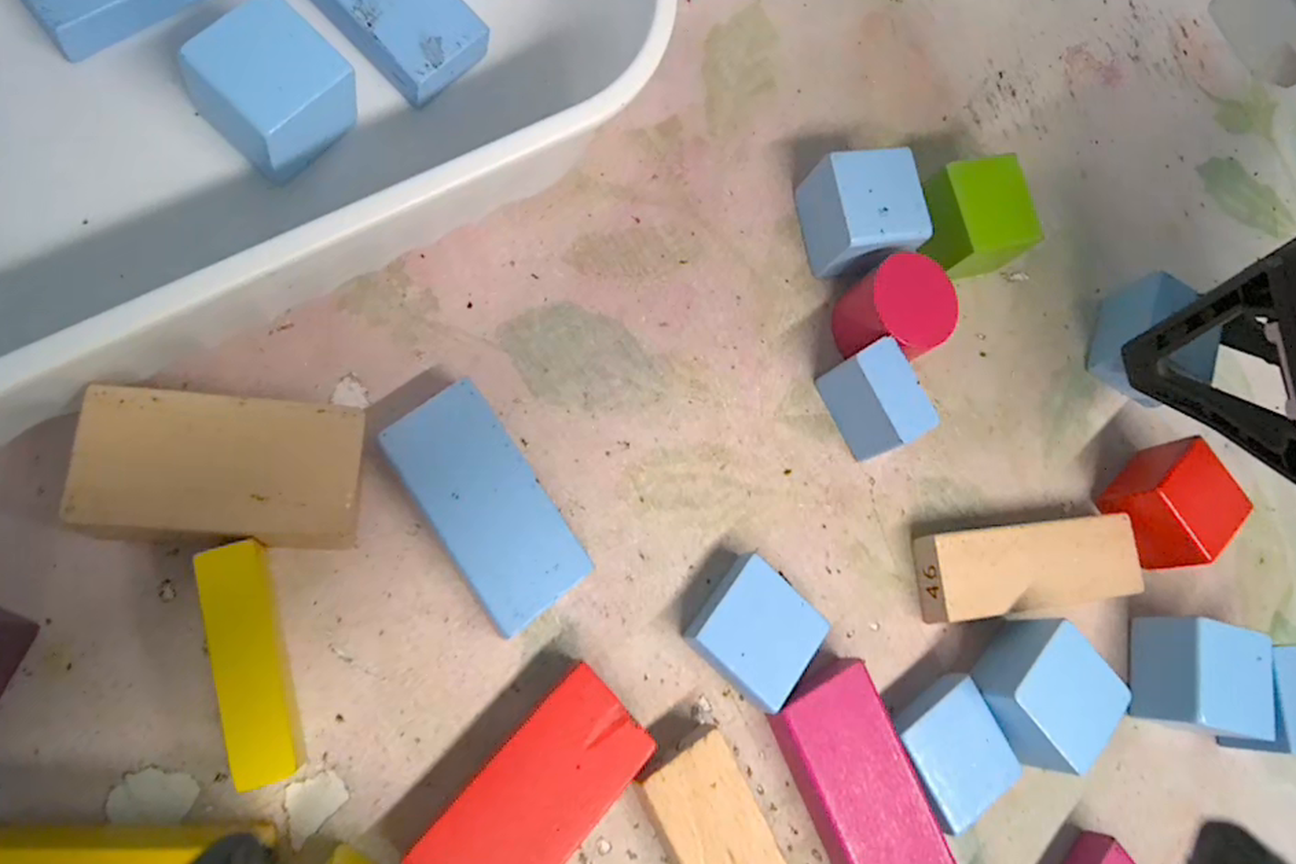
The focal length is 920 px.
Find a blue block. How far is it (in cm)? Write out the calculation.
Location: (448, 448)
Endpoints: (420, 406), (551, 604)
Size in pixels = sqrt((551 - 420)^2 + (604 - 406)^2) = 237 px
True size ≈ 5.9 cm
Distance = focal length * true size / size in pixels = 920 * 5.9 / 237 = 22.9 cm
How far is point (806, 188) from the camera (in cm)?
30.6
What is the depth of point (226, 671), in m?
0.205
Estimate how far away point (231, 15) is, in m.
0.238
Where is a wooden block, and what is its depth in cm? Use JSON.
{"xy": [696, 791], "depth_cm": 24.0}
